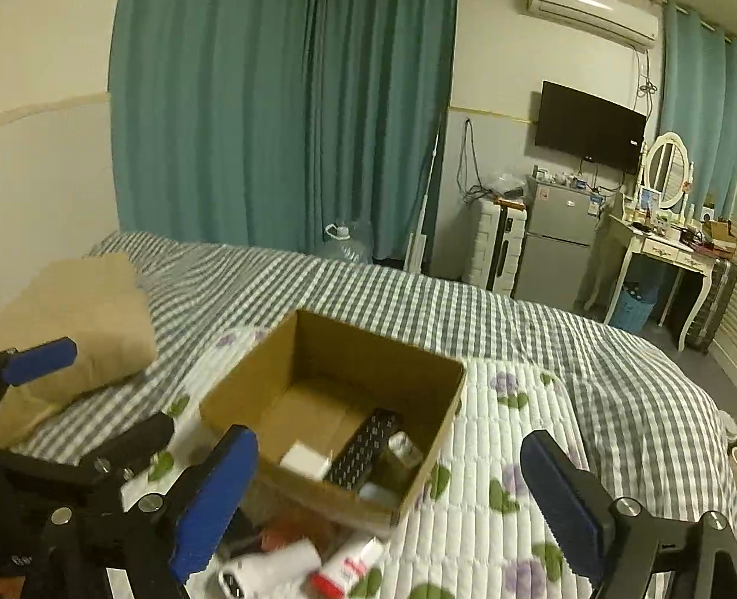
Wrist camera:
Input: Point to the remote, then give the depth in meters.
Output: <364, 451>, 0.382 m
